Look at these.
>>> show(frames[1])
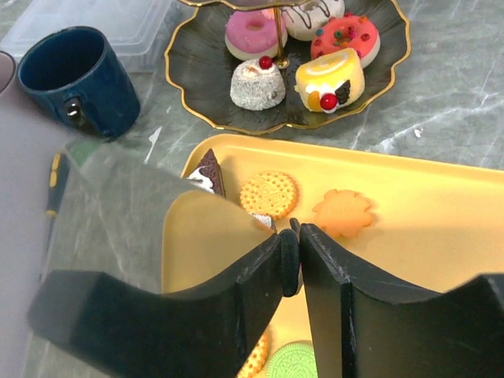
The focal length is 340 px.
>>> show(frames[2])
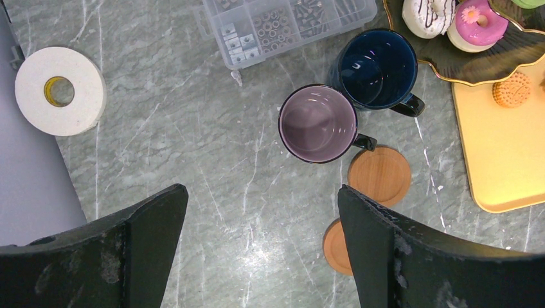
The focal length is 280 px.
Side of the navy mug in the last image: right.
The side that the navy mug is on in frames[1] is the left.
